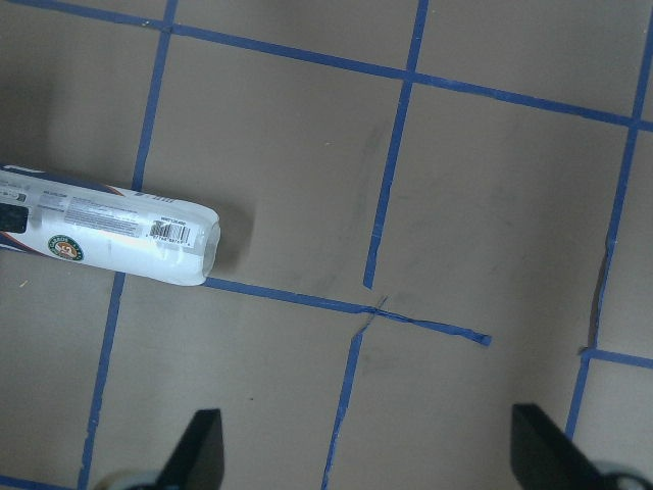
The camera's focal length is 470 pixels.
At what distance from the camera does the point at x=62, y=192 appear? (Unit: millimeters) Number only.

401

Estimate, in the real 3D scene, the distance from the point at x=62, y=192 to the point at x=518, y=285. (Unit: millimeters) Number only.

436

What's the range from the camera to the point at x=35, y=257? (Unit: millimeters) Number only.

466

